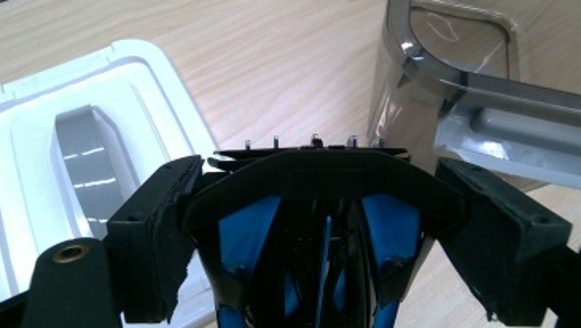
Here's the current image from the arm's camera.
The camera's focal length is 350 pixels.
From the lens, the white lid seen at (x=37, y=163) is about 26 cm away.
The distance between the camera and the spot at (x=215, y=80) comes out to 29 cm.
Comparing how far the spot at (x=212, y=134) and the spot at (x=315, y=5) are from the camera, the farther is the spot at (x=315, y=5).
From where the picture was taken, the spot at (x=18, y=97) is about 27 cm away.
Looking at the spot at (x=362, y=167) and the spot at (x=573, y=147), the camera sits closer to the spot at (x=362, y=167).
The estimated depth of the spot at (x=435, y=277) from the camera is 23 cm.
